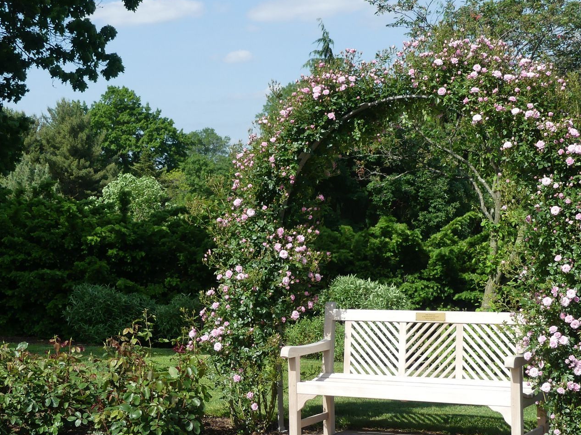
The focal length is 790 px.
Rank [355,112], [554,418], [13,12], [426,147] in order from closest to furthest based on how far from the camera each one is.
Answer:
1. [554,418]
2. [355,112]
3. [13,12]
4. [426,147]

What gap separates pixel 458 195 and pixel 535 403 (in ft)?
56.1

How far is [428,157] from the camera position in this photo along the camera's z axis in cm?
1542

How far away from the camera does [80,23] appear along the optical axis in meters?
12.5

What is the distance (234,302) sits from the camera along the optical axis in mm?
6690

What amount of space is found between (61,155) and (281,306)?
3658 cm

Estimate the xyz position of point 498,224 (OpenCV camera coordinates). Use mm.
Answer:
(1570, 50, 5953)

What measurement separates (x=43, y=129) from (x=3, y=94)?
31669 millimetres

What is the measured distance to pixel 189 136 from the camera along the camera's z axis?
195 feet

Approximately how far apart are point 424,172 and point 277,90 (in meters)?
10.4

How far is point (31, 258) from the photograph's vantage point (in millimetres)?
13002

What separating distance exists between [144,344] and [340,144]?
24.2 ft

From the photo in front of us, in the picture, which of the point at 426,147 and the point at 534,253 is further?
the point at 426,147

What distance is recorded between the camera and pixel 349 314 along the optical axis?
270 inches

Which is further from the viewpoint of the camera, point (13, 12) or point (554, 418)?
point (13, 12)

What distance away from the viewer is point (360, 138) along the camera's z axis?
6.72 metres

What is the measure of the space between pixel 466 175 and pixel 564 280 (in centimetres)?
1025

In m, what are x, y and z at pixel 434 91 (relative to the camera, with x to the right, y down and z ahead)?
(1.12, -0.98, 6.14)

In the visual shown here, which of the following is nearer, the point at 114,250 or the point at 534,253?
the point at 534,253

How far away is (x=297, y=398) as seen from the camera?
6326 mm

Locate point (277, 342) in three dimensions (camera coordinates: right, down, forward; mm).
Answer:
(-108, 1031, 6567)

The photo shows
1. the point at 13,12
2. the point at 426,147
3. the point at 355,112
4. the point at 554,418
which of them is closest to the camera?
the point at 554,418

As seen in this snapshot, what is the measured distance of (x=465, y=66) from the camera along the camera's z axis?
5.94 meters
